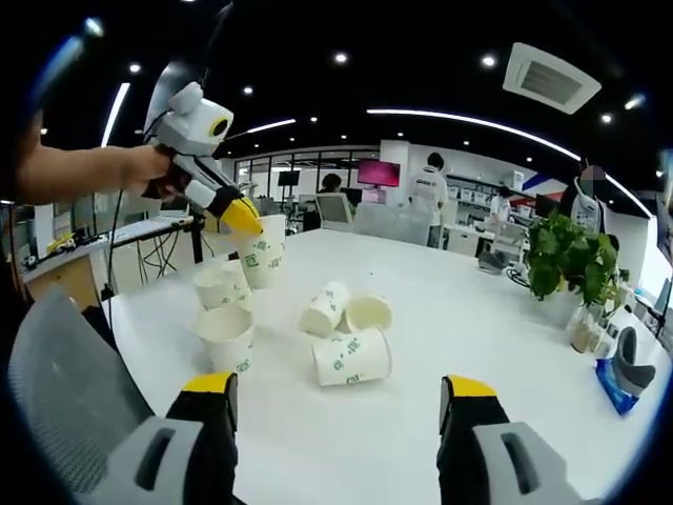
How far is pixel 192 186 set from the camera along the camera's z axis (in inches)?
6.97

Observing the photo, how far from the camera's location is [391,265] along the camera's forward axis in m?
0.75

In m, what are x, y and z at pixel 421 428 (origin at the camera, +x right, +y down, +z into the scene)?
(0.094, 0.176, 0.188)

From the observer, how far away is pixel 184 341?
0.936 feet

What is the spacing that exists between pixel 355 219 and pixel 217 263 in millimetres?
859

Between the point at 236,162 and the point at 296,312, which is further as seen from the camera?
the point at 236,162

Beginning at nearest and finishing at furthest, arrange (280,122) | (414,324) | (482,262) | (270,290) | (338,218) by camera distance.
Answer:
(414,324), (270,290), (482,262), (338,218), (280,122)

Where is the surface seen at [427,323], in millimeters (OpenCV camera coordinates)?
(179, 104, 405)

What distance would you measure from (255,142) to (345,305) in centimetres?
604.3

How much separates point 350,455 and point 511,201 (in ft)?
17.50

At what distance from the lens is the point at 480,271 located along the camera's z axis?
0.77m

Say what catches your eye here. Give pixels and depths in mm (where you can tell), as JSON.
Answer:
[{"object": "grey mesh chair", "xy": [63, 389]}, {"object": "white table", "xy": [472, 316], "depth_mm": 434}, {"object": "potted plant", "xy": [567, 258]}]

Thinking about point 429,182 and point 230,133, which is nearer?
point 429,182

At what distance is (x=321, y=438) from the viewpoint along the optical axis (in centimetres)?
17.8

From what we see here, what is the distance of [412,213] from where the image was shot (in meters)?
1.17

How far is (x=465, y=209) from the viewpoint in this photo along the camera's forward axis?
4060mm

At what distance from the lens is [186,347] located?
0.27 m

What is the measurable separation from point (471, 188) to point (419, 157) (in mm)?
1361
